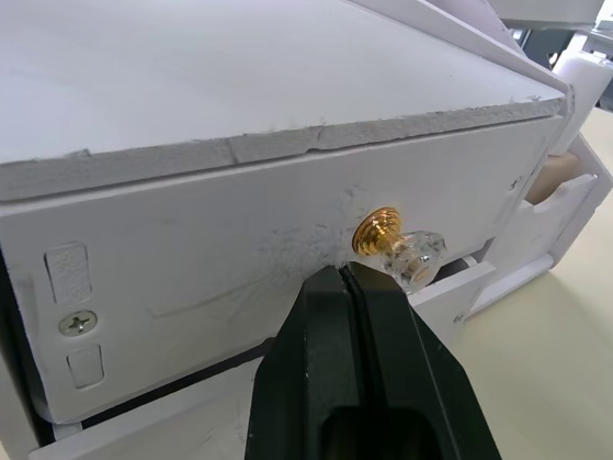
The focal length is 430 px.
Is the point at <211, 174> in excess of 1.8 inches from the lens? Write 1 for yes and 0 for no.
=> 1
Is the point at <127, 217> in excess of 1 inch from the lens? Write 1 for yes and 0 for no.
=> 1
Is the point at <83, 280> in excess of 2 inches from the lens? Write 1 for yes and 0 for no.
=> 1
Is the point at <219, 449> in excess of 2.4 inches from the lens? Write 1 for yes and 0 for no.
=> 1
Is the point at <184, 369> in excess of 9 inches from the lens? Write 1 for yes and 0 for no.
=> 0
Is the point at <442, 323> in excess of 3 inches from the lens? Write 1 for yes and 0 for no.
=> 1
